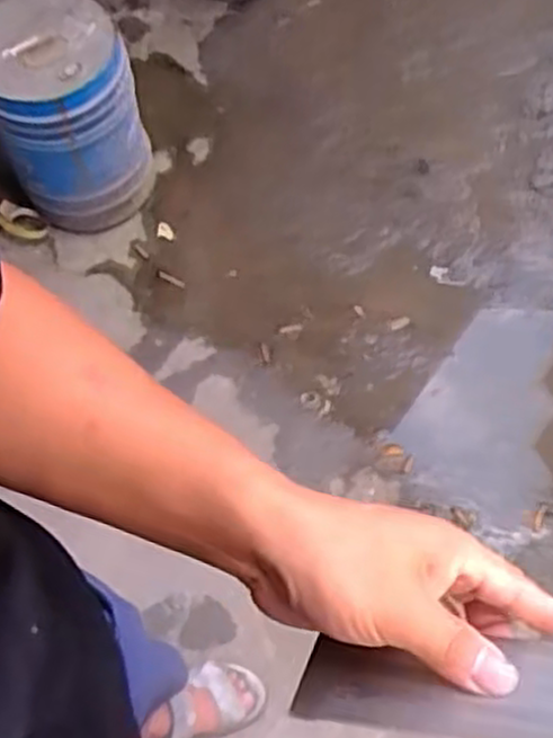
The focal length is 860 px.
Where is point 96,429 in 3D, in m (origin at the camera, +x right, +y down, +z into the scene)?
(-0.079, 0.027, 0.381)

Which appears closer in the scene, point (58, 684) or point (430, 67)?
point (58, 684)

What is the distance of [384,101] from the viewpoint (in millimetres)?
1955

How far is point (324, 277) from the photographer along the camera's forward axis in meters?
1.810

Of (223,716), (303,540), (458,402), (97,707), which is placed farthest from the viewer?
(458,402)

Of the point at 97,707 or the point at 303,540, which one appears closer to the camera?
the point at 303,540

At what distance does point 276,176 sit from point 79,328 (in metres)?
1.523

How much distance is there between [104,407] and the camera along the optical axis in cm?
38.3

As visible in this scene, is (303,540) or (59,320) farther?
(59,320)

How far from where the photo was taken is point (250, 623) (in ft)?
4.799

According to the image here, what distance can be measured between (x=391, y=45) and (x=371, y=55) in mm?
55

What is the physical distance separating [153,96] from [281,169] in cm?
36.7

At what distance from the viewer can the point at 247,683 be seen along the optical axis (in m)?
1.367

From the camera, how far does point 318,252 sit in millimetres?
1825

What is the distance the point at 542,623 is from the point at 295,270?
1469 mm

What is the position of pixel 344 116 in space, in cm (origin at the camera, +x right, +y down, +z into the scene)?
(14.9, -55.1, 192.7)

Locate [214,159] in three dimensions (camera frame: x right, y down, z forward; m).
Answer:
(-0.134, -0.454, 1.912)

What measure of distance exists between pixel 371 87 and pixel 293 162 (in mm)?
262

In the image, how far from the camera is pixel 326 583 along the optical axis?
0.342 m

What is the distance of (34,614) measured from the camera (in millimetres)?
386

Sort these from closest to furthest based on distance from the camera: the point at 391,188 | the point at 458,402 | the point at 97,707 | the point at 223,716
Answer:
the point at 97,707
the point at 223,716
the point at 458,402
the point at 391,188

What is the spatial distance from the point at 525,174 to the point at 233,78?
67.4 centimetres

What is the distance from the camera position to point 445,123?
1.919 m
